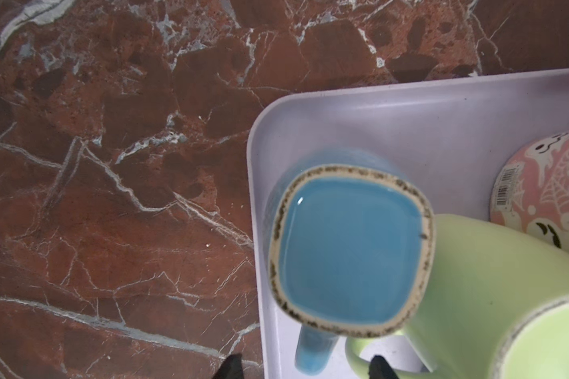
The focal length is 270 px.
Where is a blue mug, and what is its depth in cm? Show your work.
Position in the image: (347, 246)
Endpoints: (268, 278), (433, 224)
Span in pixels = sqrt((433 - 268)^2 + (278 - 224)^2) = 174 px
Real span: about 5.3 cm
Distance from the camera = focal length * real span / span in pixels = 270 * 5.3 / 174 = 8.2 cm
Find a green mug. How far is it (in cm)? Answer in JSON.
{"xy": [549, 357], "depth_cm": 8.5}
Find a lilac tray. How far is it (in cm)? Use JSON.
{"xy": [448, 129], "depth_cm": 17.7}
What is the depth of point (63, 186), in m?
0.199
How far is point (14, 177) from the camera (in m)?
0.201
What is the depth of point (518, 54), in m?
0.173
